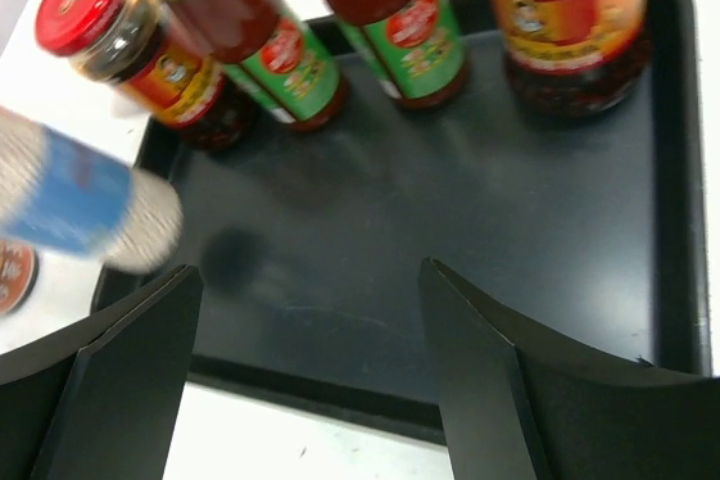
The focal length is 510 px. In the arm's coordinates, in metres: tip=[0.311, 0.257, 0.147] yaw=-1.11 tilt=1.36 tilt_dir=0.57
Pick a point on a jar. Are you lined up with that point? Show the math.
Jar: pixel (102, 18)
Spot straight below the gripper: (439, 346)
Gap right in the picture: about -0.113 m
Gap up in the picture: about 0.152 m
Picture right, in the arm's axes = (cos(yaw), sin(yaw)) = (cos(-1.11), sin(-1.11)) = (0.445, -0.896)
Picture up, in the arm's axes = (-sin(yaw), cos(yaw)) = (0.896, 0.445)
Move = gap right * picture right + gap up * picture up = -0.113 * (0.445, -0.896) + 0.152 * (0.896, 0.445) = (0.086, 0.169) m
Goal = tip + move = (0.311, 0.257) + (0.086, 0.169) = (0.397, 0.426) m
Distance to move = sqrt(0.086^2 + 0.169^2) = 0.190 m
Lined up (within 0.02 m)? 0.190 >= 0.02, so no
